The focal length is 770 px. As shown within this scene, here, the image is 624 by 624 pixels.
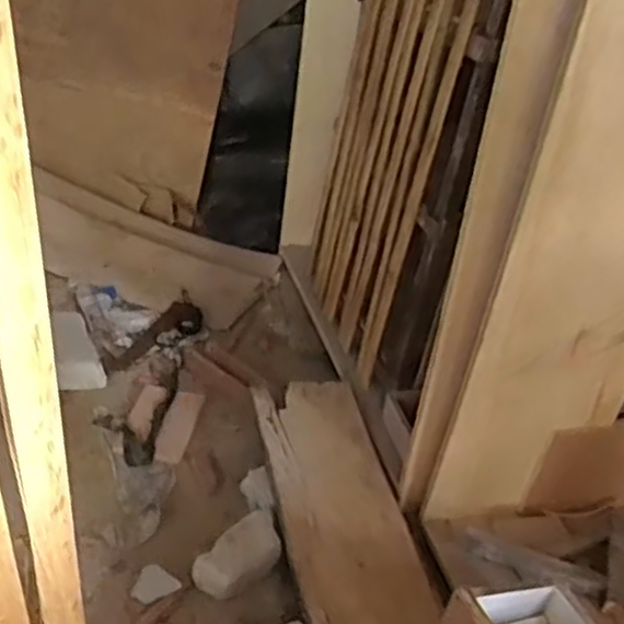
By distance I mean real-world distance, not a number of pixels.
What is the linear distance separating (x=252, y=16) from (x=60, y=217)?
713mm

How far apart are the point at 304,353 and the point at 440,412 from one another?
0.641 meters

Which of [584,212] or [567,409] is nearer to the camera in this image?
[584,212]

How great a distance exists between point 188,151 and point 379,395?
0.962 m

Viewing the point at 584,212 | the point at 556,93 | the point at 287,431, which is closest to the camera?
the point at 556,93

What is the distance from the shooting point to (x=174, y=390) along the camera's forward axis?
1.467 m

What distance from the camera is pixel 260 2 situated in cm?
204.0

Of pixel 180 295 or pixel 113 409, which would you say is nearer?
pixel 113 409

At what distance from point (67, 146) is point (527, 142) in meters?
1.609

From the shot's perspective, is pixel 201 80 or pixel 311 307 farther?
pixel 201 80

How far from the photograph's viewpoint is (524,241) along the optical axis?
946 mm

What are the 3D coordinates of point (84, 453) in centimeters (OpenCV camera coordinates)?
(-40.2, 25.1, 130.7)

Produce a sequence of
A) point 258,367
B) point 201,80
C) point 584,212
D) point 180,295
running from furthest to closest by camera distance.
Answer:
point 201,80 > point 180,295 > point 258,367 > point 584,212

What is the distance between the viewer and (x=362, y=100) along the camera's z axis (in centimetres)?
147.1

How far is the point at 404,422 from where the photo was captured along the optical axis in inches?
49.86

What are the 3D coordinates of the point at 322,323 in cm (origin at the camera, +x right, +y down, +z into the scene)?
(1.7, 2.6, 157.9)

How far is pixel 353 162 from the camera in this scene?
1.520m

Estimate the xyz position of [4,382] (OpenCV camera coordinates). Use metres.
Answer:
(-0.153, 0.035, 0.365)

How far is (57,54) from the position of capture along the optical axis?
7.232ft

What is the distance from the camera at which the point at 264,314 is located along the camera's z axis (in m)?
1.787

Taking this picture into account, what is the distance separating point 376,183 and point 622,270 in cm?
53.4

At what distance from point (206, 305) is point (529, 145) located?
1.014 metres

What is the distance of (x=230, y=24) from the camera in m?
2.034
